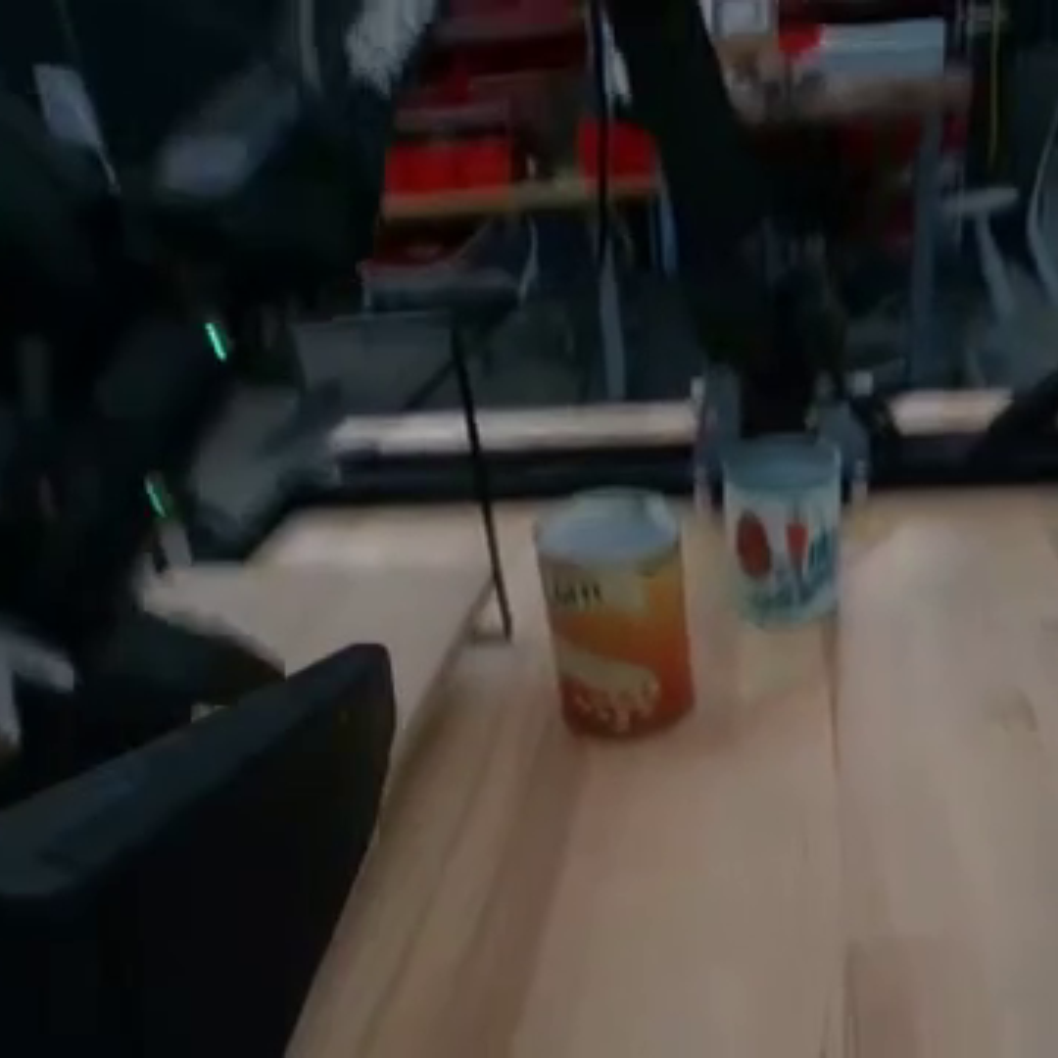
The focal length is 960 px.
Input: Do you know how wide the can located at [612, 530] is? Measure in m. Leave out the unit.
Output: 0.061
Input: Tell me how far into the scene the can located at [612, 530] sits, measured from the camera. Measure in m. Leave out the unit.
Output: 0.430
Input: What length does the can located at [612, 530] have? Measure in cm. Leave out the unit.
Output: 11.5
